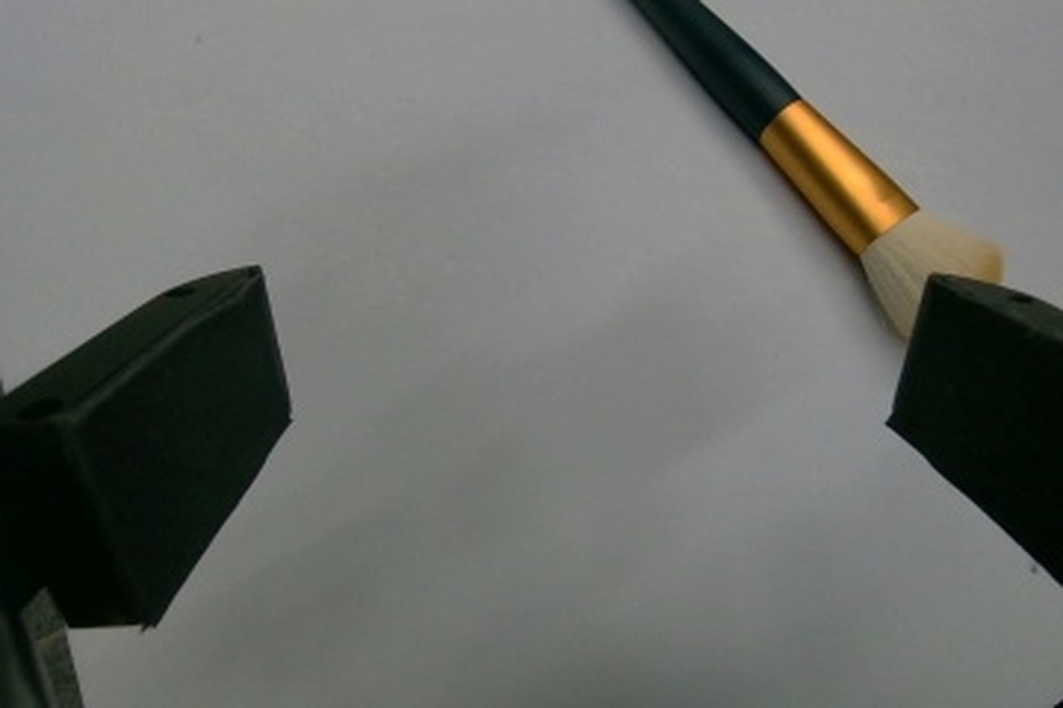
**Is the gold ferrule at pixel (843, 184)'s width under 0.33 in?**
no

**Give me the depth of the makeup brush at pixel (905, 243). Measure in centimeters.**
16.9 cm, roughly.

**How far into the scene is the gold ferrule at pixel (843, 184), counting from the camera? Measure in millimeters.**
It's about 178 mm away.

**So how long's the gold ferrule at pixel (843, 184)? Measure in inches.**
around 1.8 in

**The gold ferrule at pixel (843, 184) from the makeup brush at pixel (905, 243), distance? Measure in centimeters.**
Around 2.4 cm, point to point.

